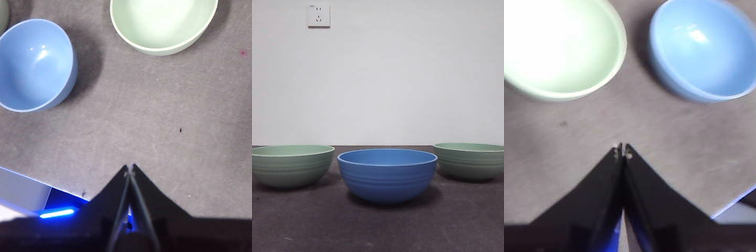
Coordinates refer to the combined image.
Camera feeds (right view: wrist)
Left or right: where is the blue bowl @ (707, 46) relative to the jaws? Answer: right
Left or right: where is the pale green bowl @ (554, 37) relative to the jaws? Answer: left
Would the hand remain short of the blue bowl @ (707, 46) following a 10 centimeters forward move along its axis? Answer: yep
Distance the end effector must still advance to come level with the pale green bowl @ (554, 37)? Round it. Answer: 0.27 meters
